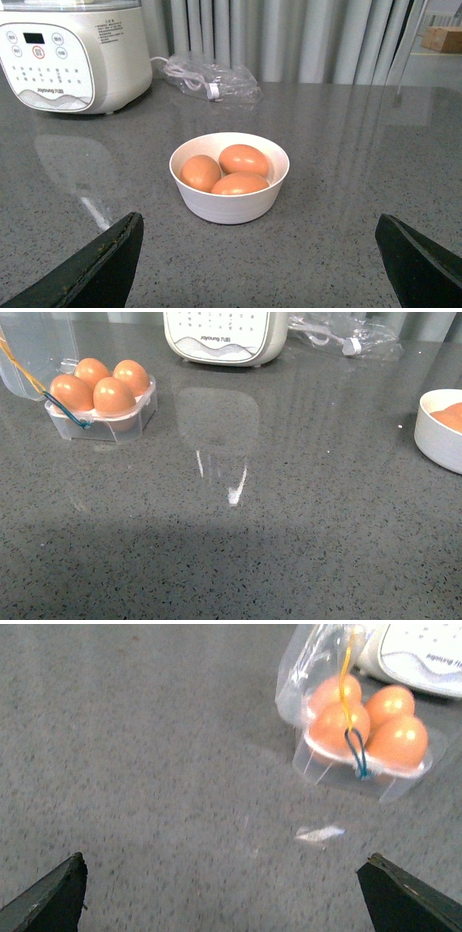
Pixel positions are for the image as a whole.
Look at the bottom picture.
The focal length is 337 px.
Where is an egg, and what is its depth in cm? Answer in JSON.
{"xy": [399, 740], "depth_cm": 24.4}
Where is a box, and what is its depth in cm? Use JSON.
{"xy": [327, 767], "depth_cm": 26.0}
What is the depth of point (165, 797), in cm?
23.9
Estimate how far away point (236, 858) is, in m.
0.210
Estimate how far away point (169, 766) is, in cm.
26.2
